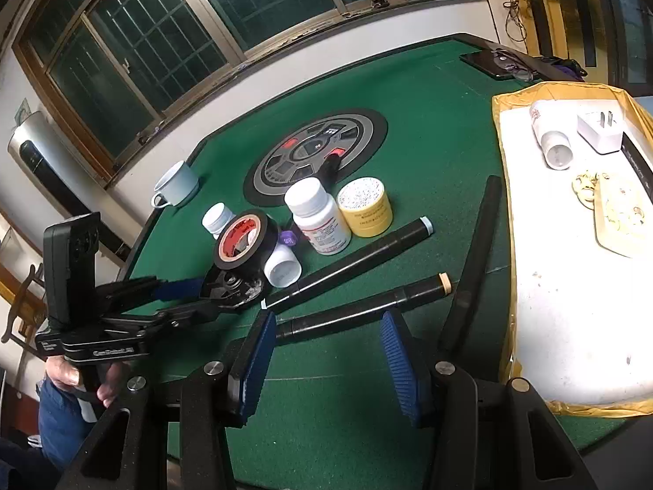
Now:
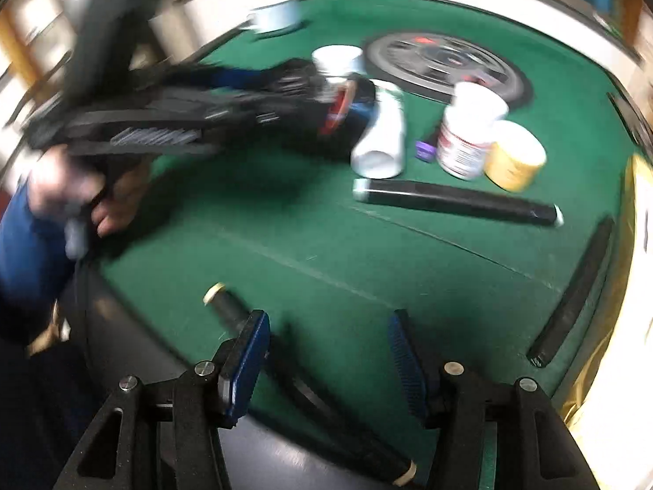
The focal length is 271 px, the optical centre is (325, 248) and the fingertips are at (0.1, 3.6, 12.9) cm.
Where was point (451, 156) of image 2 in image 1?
[315, 244]
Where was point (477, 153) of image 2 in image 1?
[326, 230]
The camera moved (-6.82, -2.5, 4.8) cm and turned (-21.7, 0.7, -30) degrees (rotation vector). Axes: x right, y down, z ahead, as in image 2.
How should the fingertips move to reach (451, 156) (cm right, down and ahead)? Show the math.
Same point in image 1: (315, 244)
Lens distortion: too large to triangulate
Depth by eye ≈ 15.9 cm
Right of the camera ≈ 8.4 cm
Down from the camera ≈ -6.2 cm
Offset = (right, down, depth) − fingertips = (8.4, -6.2, 15.9) − (0.1, 3.6, 12.9) = (8.3, -9.8, 3.0) cm
Between the fingers? no
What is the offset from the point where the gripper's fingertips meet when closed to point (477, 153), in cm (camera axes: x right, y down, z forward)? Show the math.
Same point in image 1: (326, 230)
Lens distortion: too large to triangulate
Depth by eye ≈ 14.4 cm
Right of the camera ≈ 9.7 cm
Down from the camera ≈ -6.1 cm
Offset = (right, down, depth) − fingertips = (9.7, -6.1, 14.4) − (0.1, 3.6, 12.9) = (9.6, -9.7, 1.5) cm
Between the fingers? no
